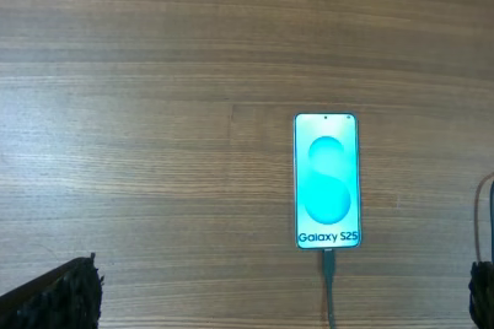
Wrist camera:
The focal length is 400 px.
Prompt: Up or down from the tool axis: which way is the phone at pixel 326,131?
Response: The gripper should go down.

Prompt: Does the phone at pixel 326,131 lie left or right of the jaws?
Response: My answer: right.

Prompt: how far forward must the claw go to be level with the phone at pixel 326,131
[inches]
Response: Estimated 12.8 in.

